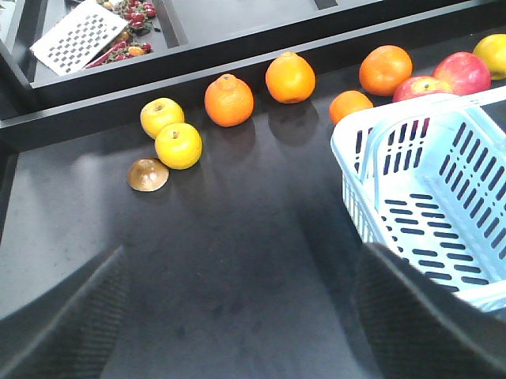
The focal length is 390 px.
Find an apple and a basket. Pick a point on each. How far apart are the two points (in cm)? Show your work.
Apple: pixel (462, 70), depth ≈ 65.1 cm
Basket: pixel (422, 159), depth ≈ 60.0 cm
Gap across the image ≈ 17.4 cm
Depth gap = 65.1 - 60.0 = 5.1 cm
Total distance = √(gap across the image² + depth gap²) = √(17.4² + 5.1²) = 18.1 cm
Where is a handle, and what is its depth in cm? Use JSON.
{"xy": [489, 96], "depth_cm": 39.2}
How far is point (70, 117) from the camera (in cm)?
75.6
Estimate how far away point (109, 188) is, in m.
0.696
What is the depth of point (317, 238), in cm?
58.0
